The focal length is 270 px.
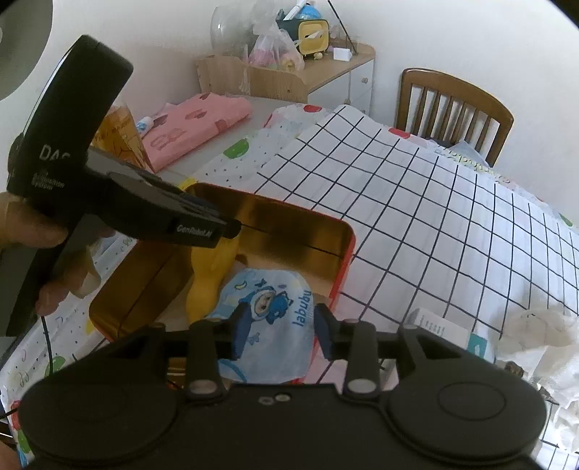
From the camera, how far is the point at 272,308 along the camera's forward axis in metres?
0.17

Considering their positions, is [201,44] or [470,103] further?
[470,103]

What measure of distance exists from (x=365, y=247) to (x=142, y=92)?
2.085 ft

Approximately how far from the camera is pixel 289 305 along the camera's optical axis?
0.17m

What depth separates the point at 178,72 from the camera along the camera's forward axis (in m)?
0.58

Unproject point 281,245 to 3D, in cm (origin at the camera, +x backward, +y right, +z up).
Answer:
(-28.9, -0.3, 0.1)

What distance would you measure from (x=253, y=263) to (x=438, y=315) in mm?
199

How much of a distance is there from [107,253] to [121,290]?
12.3cm

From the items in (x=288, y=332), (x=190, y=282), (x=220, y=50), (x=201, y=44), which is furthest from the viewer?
(x=201, y=44)

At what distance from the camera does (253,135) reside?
0.45 m

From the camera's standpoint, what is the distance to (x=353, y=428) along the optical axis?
0.04 metres

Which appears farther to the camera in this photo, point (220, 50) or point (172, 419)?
point (220, 50)

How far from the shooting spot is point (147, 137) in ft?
1.59

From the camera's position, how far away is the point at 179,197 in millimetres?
159

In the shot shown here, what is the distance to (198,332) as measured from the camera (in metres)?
0.08

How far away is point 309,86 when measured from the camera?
0.54 m

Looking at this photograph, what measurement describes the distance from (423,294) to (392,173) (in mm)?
196

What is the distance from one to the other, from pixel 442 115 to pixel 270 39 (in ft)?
2.34

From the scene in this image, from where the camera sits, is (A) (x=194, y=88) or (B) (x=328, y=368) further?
(A) (x=194, y=88)

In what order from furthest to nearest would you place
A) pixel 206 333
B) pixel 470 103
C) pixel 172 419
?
pixel 470 103
pixel 206 333
pixel 172 419

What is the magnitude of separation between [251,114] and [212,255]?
0.39 m

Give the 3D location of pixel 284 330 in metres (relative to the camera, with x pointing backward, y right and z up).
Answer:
(-0.161, 0.000, -0.052)

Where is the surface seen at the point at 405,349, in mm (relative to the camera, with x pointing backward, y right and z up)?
(-74, 38, -32)
